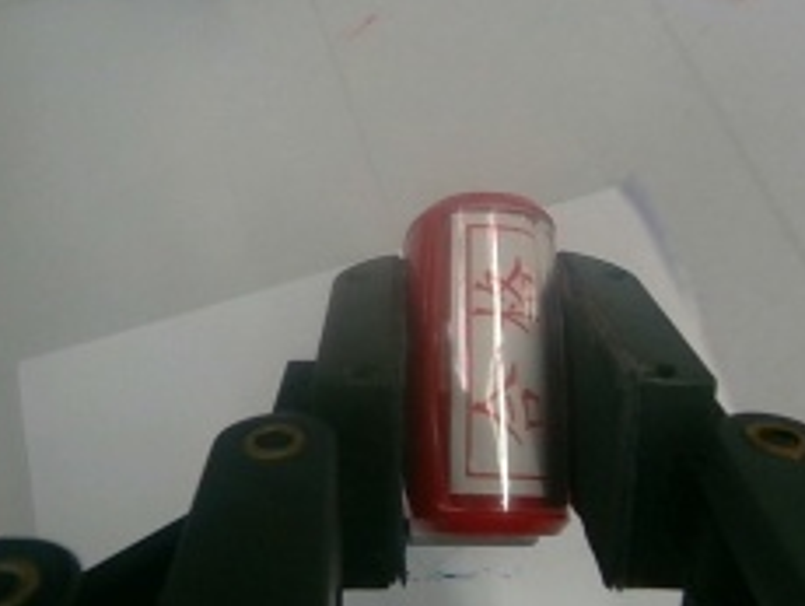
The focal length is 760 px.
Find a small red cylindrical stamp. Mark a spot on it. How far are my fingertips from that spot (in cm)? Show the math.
Where the fingertips would meet: pixel (471, 320), depth ≈ 11.2 cm
Small red cylindrical stamp: pixel (488, 478), depth ≈ 8.8 cm
Forward = object depth - fingertip depth = 8.8 - 11.2 = -2.4 cm
Right of the fingertips ≈ 0.0 cm
Down from the fingertips ≈ 1.7 cm
Straight-line distance = √(forward² + right² + down²) = √((-2.4)² + 0.0² + 1.7²) = 2.9 cm
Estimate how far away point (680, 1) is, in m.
0.22
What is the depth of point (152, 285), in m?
0.18
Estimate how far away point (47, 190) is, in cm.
18.9
